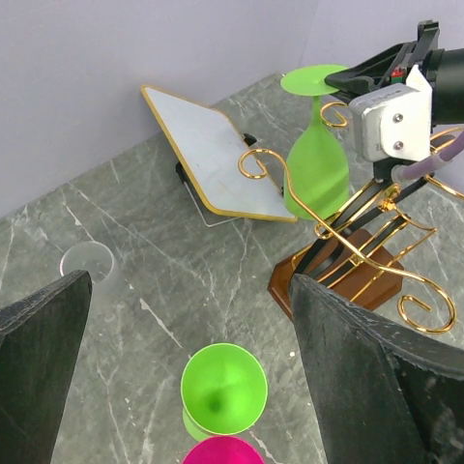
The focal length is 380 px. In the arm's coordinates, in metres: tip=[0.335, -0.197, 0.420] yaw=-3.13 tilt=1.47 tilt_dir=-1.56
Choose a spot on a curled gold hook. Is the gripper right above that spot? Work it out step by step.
Curled gold hook: at (361, 256)
Spot straight below the gripper: (189, 407)
Error right in the image ≈ 0.150 m
Error up in the image ≈ 0.106 m
Image right, in the arm's axes = (cos(yaw), sin(yaw)) = (cos(-3.13), sin(-3.13)) = (-1.000, -0.012)
Image up, in the arm's axes = (-sin(yaw), cos(yaw)) = (0.012, -1.000)
Move = error right × image right + error up × image up = 0.150 × (-1.000, -0.012) + 0.106 × (0.012, -1.000) = (-0.149, -0.108) m
Target = tip + move = (0.335, -0.197) + (-0.149, -0.108) = (0.186, -0.305) m
Distance to move = √((-0.149)² + (-0.108)²) = 0.184 m
Lined up (within 0.02 m)? 0.184 ≥ 0.02, so no
